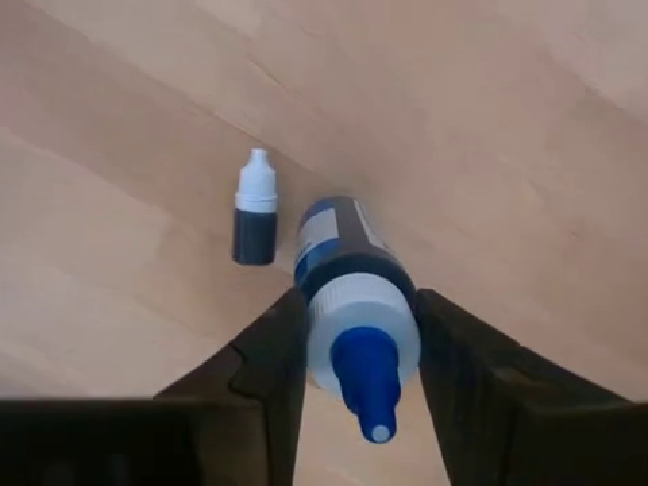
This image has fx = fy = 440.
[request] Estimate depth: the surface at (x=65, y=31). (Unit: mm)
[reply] 168 millimeters
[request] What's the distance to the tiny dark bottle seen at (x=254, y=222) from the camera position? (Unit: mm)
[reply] 180 millimeters
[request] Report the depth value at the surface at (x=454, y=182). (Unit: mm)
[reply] 189 millimeters
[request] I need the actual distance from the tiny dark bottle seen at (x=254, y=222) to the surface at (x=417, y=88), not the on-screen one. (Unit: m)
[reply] 0.086 meters
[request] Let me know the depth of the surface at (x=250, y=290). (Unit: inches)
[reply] 7.9 inches
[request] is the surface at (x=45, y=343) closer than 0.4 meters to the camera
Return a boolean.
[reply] true
